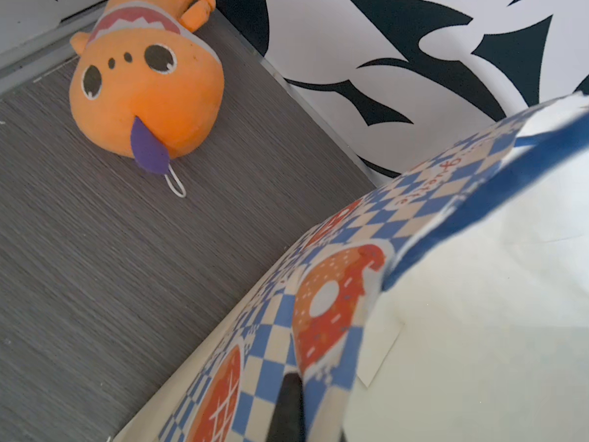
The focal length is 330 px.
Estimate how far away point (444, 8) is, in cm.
32.0
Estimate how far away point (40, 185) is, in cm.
27.9
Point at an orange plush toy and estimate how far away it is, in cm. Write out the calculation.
Pixel: (147, 88)
Endpoints: (71, 84), (221, 68)
Size in pixels = sqrt((221 - 71)^2 + (84 - 68)^2) = 151 px
Real size: about 11.9 cm
Distance from the camera = focal length * real size / size in pixels = 330 * 11.9 / 151 = 26.0 cm
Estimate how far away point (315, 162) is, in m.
0.423
